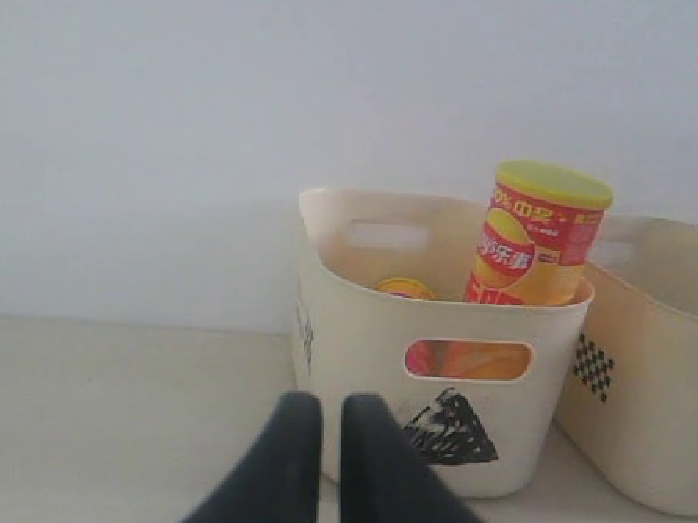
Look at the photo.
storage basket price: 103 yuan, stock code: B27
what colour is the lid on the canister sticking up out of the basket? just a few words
yellow, slightly greenish

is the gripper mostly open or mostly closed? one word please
closed

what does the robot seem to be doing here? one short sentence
it seems to be sorting snack canisters into or out of a basket.

closest to cam between the yellow tube seen at (534, 234) and the spot at (307, 113)?
The yellow tube seen at (534, 234), by the look of it.

Need depth of the spot at (111, 163) from the camera.
Somewhere near 62.0 centimetres.

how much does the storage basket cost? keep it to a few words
103 yuan

